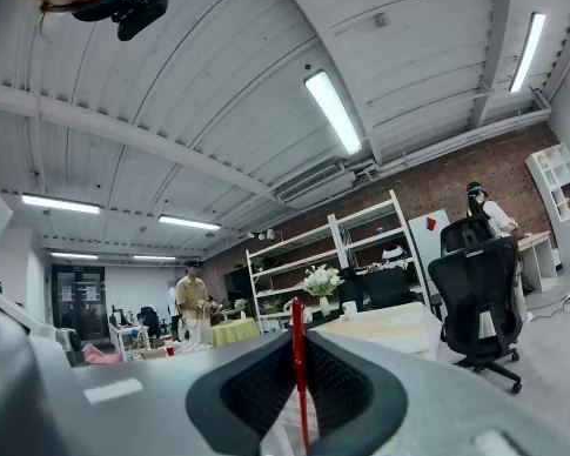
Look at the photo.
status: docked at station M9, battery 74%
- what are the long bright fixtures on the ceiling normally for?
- they're normally used to light up the room.
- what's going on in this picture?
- it's a wide-angle view from a gripper holding something thin and red in a workspace with shelves, tables, office chairs and a couple of people.
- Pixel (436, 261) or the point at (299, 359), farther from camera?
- Pixel (436, 261) is deeper.
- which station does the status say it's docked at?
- it's docked at station M9.
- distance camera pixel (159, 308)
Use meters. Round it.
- Around 4.7 meters.
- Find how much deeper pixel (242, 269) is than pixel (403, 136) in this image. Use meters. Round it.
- It's 1.6 meters deeper.
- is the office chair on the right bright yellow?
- no, the office chair on the right is black.
